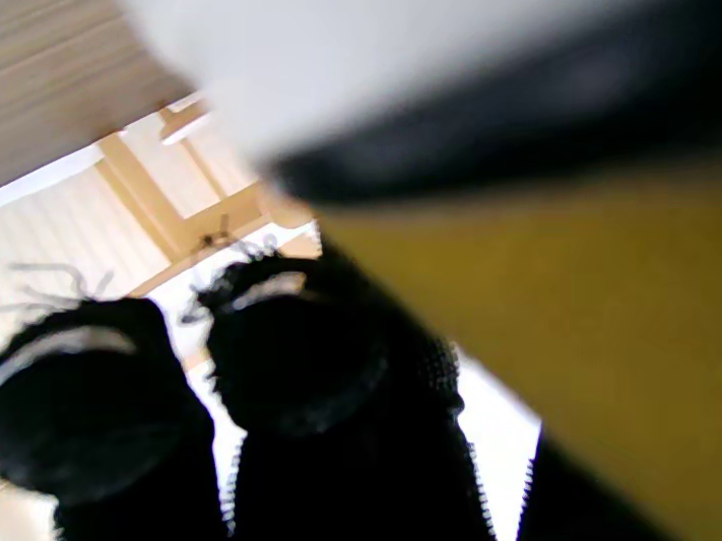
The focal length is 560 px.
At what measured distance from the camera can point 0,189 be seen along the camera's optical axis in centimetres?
37.1

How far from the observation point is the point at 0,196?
37.1 centimetres

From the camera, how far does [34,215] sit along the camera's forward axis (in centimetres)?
37.5

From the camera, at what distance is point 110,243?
380 millimetres

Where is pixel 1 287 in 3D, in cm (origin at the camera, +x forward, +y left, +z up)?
(36.9, 23.7, -1.1)

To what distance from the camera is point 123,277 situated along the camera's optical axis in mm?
379

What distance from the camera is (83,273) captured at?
37.8 cm

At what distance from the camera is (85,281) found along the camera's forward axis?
37.7 centimetres

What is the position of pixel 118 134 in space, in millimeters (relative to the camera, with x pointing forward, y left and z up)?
(379, 166, 93)

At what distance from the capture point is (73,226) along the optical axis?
1.241ft

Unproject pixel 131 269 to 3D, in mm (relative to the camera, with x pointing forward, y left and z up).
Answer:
(380, 156, 1)

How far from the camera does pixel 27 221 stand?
1.227 feet
